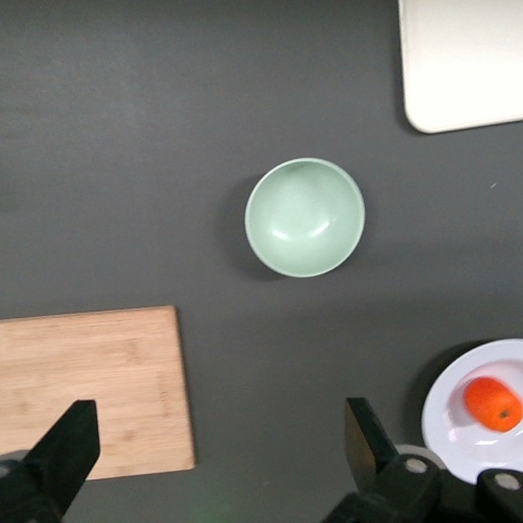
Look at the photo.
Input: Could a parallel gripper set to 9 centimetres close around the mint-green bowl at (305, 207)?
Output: No.
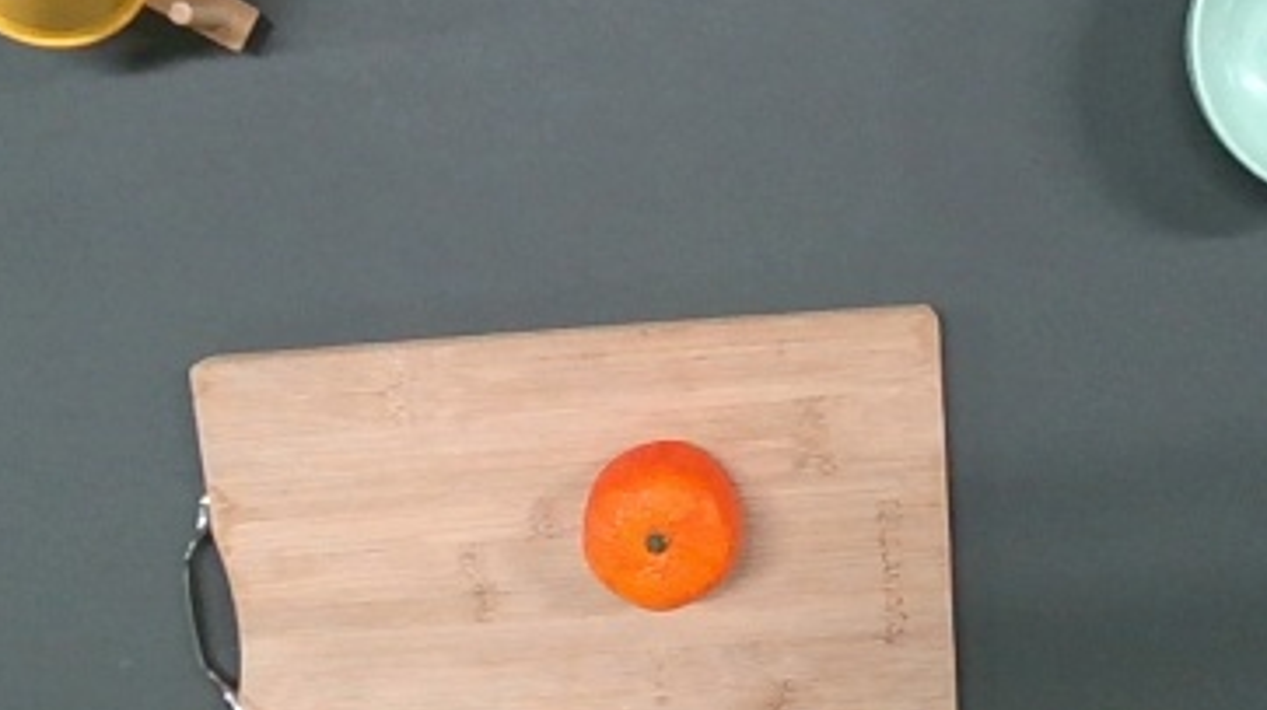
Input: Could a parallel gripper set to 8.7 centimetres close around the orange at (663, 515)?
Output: Yes.
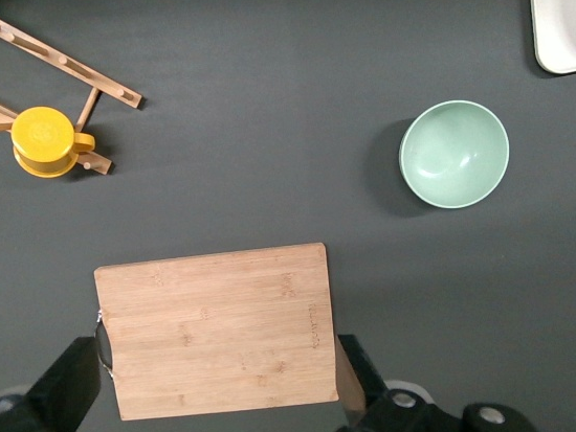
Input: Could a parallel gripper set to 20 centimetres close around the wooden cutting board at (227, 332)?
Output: No.
